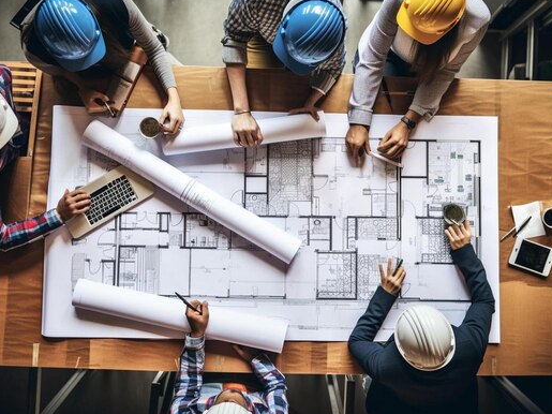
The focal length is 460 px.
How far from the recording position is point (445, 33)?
1302 millimetres

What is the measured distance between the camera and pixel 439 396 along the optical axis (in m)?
1.39

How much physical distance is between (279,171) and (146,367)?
2.51 feet

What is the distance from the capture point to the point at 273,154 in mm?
1532

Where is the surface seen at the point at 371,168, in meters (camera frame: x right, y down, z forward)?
(0.32, -0.13, 1.54)

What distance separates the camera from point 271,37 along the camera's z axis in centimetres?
144

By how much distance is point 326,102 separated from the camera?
1518 mm

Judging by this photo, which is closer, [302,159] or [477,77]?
[302,159]

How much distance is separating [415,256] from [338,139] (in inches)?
18.2

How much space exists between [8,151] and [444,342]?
4.69ft

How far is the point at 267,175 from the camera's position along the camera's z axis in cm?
153

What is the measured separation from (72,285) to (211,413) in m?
0.60

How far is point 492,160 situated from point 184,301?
1.10 meters

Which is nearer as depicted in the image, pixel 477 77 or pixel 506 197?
pixel 506 197

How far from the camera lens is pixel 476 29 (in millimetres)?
1290

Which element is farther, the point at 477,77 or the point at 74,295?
the point at 477,77

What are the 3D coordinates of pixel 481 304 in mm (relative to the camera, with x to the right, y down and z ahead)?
(654, 308, 1487)

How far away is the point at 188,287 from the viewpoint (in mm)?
1506

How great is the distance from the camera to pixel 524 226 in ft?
5.01

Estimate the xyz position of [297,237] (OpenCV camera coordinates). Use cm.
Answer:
(7, 10, 152)

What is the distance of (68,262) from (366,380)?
111cm
